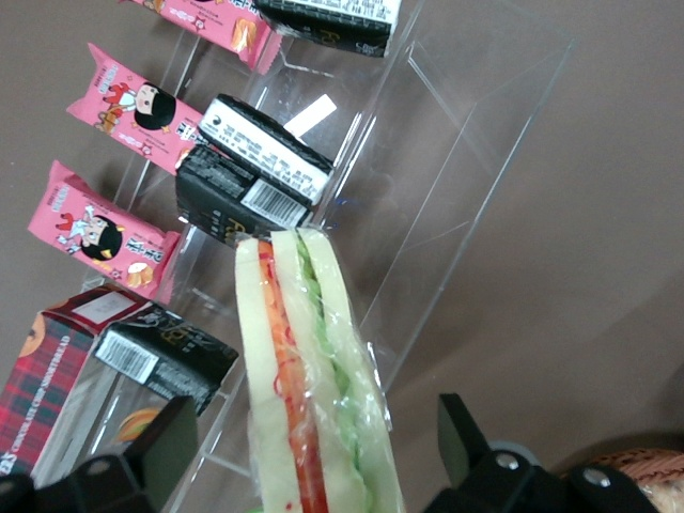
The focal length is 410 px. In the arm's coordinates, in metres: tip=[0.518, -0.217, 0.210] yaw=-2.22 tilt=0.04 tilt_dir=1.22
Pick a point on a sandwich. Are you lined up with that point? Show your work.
Sandwich: pixel (319, 437)
Spot straight below the gripper: (321, 396)
Error right in the picture ≈ -0.001 m
Error up in the picture ≈ -0.011 m
Picture right, in the arm's axes = (cos(yaw), sin(yaw)) = (cos(-2.22), sin(-2.22)) = (-0.605, -0.797)
Picture up, in the arm's axes = (-sin(yaw), cos(yaw)) = (0.797, -0.605)
Move = error right * picture right + error up * picture up = -0.001 * (-0.605, -0.797) + (-0.011) * (0.797, -0.605) = (-0.008, 0.007) m
Goal = tip + move = (0.518, -0.217) + (-0.008, 0.007) = (0.510, -0.210) m
Length of the move = sqrt((-0.008)^2 + 0.007^2) = 0.011 m
Lined up (within 0.02 m)? 0.011 < 0.02, so yes
